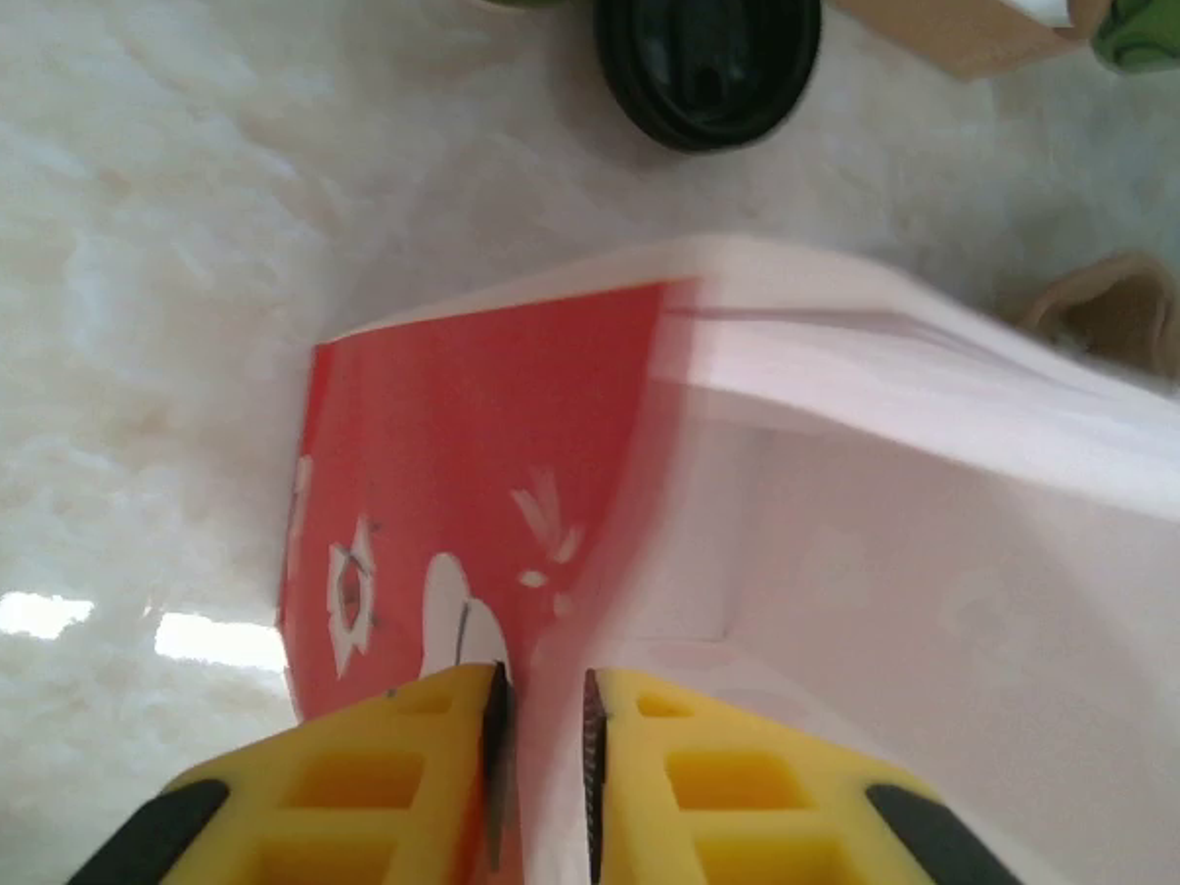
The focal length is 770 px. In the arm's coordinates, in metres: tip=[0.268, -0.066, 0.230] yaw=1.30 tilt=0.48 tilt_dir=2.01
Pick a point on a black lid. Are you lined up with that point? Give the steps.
Black lid: at (707, 28)
Going straight down, the gripper lands at: (547, 702)
Offset right in the image ≈ 0.141 m
Offset up in the image ≈ 0.155 m
Image right, in the arm's axes = (cos(yaw), sin(yaw)) = (cos(1.30), sin(1.30)) = (0.267, 0.964)
Image up, in the arm's axes = (-sin(yaw), cos(yaw)) = (-0.964, 0.267)
Move = offset right * image right + offset up * image up = 0.141 * (0.267, 0.964) + 0.155 * (-0.964, 0.267) = (-0.112, 0.177) m
Target = tip + move = (0.268, -0.066) + (-0.112, 0.177) = (0.156, 0.111) m
Distance to move = sqrt((-0.112)^2 + 0.177^2) = 0.209 m
Lined up (within 0.02 m)? 0.209 >= 0.02, so no
